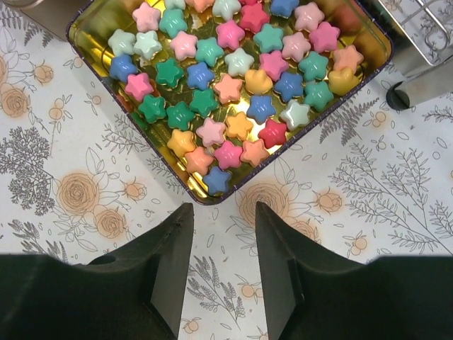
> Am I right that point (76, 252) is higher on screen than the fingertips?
No.
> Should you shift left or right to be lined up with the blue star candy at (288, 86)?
Right.
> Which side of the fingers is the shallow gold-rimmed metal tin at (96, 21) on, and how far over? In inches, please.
Left 4.0 inches.
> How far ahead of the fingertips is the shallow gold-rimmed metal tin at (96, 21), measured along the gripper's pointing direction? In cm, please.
14.6 centimeters.
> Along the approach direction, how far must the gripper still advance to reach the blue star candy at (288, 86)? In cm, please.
11.5 centimeters.
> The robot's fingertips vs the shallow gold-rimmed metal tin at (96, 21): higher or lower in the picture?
Lower.
